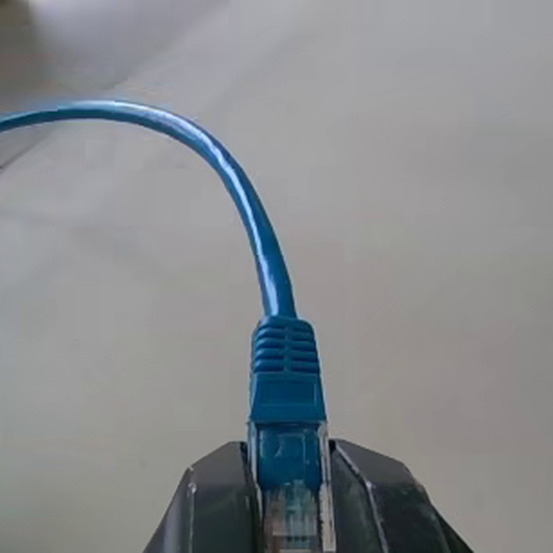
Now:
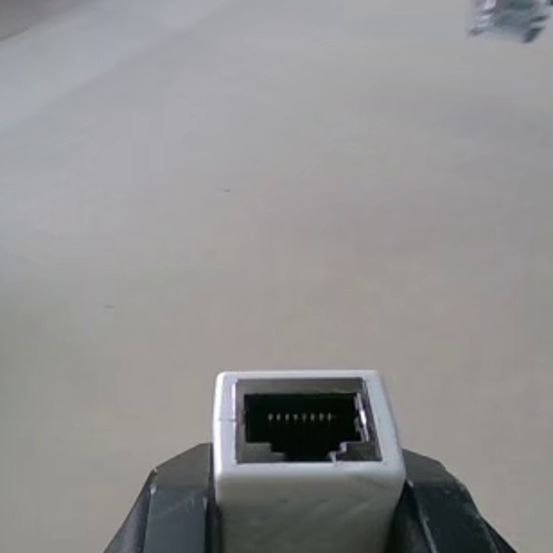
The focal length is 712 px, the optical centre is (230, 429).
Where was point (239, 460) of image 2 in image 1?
moved
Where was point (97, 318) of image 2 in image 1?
[111, 532]
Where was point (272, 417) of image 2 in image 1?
moved
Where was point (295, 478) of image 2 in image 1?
moved
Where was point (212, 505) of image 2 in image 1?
on the gripper
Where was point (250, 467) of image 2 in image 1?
moved
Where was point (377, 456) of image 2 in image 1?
moved
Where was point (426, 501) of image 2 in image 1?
on the gripper
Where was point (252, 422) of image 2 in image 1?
on the gripper
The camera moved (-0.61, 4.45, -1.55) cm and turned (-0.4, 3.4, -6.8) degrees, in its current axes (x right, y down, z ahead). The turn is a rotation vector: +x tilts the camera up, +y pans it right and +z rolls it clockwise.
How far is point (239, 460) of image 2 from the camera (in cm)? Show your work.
Same point in image 1: it moved, so can't triangulate
Estimated depth ≈ 7.7 cm
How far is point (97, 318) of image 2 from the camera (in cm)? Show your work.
Same point in image 1: (111, 532)
Lens distortion: small
With the camera's turn undone = (111, 532) rotated by (0.4, -3.4, 6.8) degrees = (56, 511)
Parallax in y = 511 − 318 = 193 px
Pixels from centre = 511 − 429 = 82 px
Depth = (focal length × move down − pixels from centre × move ahead) / parallax = (712 × 4.45 − 82 × (-1.55)) / 193 = (3168.4 − (-127.1)) / 193 = 3295.5 / 193 = 17.1 cm
